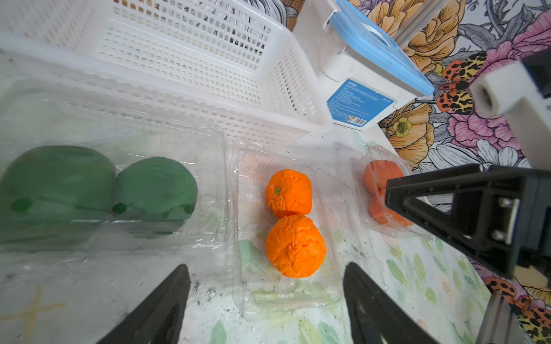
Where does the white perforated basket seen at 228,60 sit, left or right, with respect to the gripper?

Left.

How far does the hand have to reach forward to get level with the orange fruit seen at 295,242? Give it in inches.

3.5 inches.

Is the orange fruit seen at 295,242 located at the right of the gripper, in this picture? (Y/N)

Y.

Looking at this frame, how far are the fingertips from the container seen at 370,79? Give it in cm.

42.1 centimetres.

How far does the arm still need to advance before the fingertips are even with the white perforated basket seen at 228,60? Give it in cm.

37.9 centimetres.

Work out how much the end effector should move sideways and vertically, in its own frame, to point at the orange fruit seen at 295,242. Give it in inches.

Right: 1.1 inches, then down: 2.9 inches.

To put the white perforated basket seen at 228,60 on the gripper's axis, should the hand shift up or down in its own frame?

Up.

